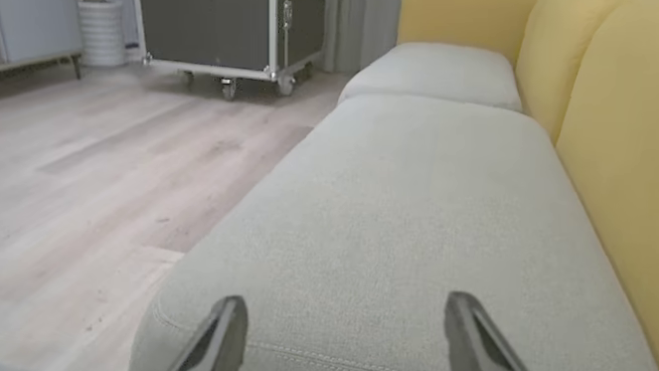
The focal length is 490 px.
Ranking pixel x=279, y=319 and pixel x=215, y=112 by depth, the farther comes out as pixel x=215, y=112.
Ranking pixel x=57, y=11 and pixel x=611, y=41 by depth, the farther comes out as pixel x=57, y=11.
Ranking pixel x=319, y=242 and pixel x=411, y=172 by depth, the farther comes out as pixel x=411, y=172.
